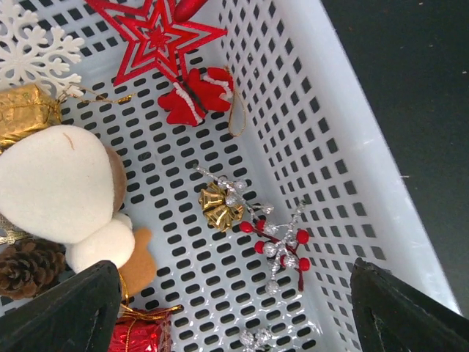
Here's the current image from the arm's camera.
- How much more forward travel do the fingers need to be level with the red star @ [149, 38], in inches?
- 5.8 in
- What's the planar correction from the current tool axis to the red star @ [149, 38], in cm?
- 6.2 cm left, then 7.3 cm up
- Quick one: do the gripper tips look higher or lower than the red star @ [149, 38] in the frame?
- lower
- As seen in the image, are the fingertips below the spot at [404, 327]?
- no
